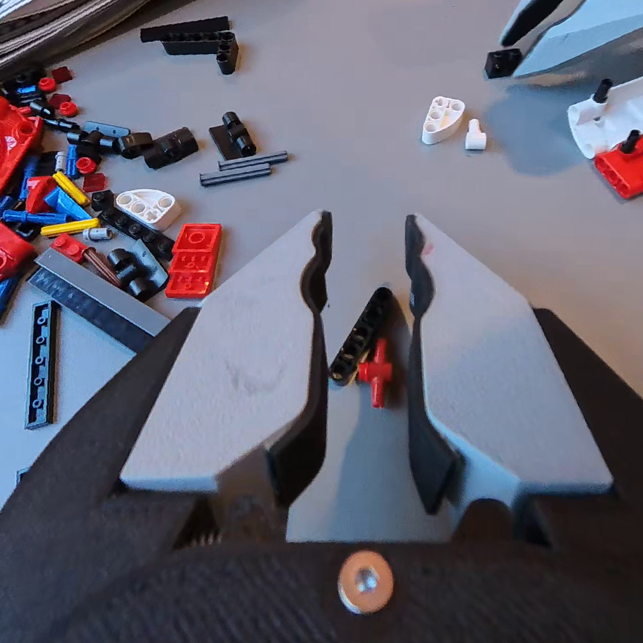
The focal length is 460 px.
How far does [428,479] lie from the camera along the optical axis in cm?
7.9

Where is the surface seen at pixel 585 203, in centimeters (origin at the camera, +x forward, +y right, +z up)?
(18.1, 11.5, 5.2)

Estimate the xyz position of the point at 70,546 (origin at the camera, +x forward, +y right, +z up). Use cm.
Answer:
(6.5, -3.0, -2.6)

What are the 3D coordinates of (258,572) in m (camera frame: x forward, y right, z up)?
(0.056, -0.006, -0.027)

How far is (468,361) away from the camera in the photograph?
81 mm

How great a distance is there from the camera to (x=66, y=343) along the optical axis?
190mm

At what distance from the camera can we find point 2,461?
0.585 feet

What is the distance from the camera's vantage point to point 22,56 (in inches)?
9.46

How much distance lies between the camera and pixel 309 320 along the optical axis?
3.64 inches

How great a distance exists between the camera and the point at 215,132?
0.214 m

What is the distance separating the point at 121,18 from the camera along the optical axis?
24.6cm

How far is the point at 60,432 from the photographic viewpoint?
0.255 ft
